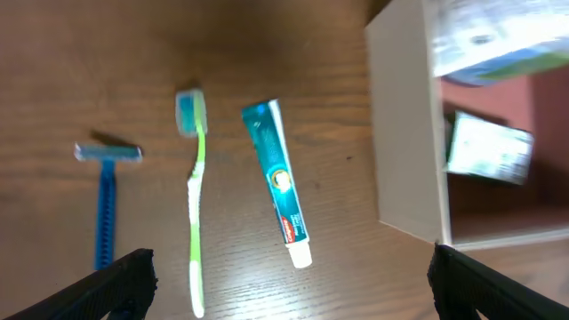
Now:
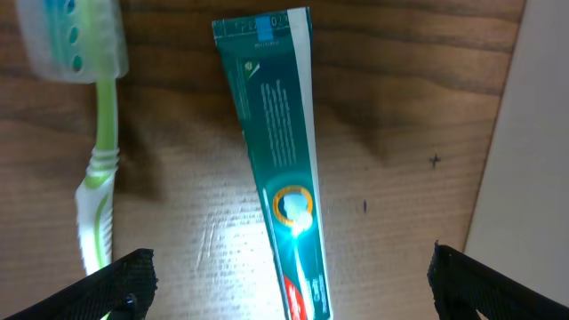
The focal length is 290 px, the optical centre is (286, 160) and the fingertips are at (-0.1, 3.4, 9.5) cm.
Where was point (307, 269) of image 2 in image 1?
[290, 210]
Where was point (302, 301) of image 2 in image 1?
[291, 227]
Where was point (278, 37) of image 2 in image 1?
[266, 112]
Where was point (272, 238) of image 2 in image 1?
[273, 196]
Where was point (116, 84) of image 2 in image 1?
[205, 135]
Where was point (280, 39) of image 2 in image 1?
[267, 113]
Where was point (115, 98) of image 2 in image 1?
[204, 140]
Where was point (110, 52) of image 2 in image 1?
[203, 123]
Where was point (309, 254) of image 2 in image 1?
[291, 202]
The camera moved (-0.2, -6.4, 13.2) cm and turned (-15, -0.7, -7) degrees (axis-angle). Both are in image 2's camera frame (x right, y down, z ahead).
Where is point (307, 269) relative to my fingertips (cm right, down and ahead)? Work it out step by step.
Match in image 1: (290, 210)
Lens distortion: small
Without the rotation = (290, 210) rotated by (15, 0.7, 7) degrees = (292, 134)
Parallax in y = 134 - 269 = -135 px
Pixels from centre = 134 - 160 = -26 px
Depth = (focal length × move down - pixels from centre × move ahead) / parallax = (290 × (-6.4) - (-26) × 13.2) / (-135) = (-1856 - (-343.2)) / (-135) = -1512.8 / (-135) = 11.2 cm
Right of the camera = (x - centre x) × depth / focal length = (307 - 286) × 11.2 / 290 = 0.8 cm
Down from the camera = (y - centre y) × depth / focal length = (269 - 160) × 11.2 / 290 = 4.2 cm
From the fingertips = (right, down, depth) - fingertips = (0.8, 4.2, 11.2) - (-0.1, 3.4, 9.5) = (0.9, 0.8, 1.7) cm
Between the fingers? maybe
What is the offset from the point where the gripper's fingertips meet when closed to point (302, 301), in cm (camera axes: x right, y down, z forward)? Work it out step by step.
Match in image 1: (291, 227)
Lens distortion: small
Without the rotation = (291, 227) rotated by (15, 0.7, 7) degrees = (291, 150)
Parallax in y = 150 - 301 = -151 px
Pixels from centre = 150 - 160 = -10 px
Depth = (focal length × move down - pixels from centre × move ahead) / parallax = (290 × (-6.4) - (-10) × 13.2) / (-151) = (-1856 - (-132)) / (-151) = -1724 / (-151) = 11.4 cm
Right of the camera = (x - centre x) × depth / focal length = (302 - 286) × 11.4 / 290 = 0.6 cm
Down from the camera = (y - centre y) × depth / focal length = (301 - 160) × 11.4 / 290 = 5.5 cm
From the fingertips = (right, down, depth) - fingertips = (0.6, 5.5, 11.4) - (-0.1, 3.4, 9.5) = (0.7, 2.1, 1.9) cm
Between the fingers? no
